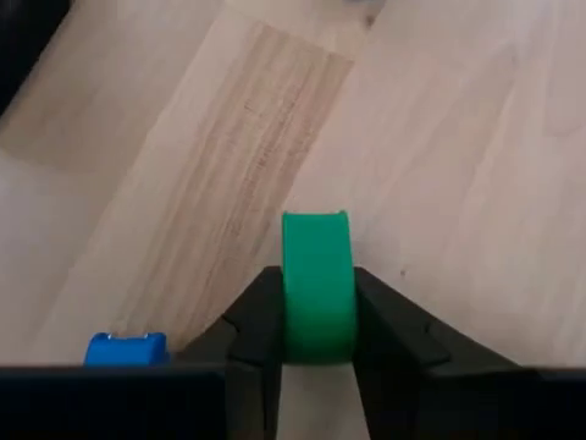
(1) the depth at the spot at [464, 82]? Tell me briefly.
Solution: About 12.2 cm from the camera.
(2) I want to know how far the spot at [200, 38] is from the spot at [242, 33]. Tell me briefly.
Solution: roughly 1.3 cm
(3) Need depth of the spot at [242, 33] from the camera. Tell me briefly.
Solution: About 12.5 cm.
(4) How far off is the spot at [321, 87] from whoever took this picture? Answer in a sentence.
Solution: Its depth is about 12.2 cm.
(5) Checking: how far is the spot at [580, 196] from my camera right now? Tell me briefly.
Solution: About 11.6 cm from the camera.
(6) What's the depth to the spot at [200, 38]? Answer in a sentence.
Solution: The camera is 12.5 cm from the spot at [200, 38].
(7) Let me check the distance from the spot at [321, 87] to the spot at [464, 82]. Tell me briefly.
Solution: About 4.4 cm, straight-line.
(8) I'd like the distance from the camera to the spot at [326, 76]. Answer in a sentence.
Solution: It's about 12.3 cm away.
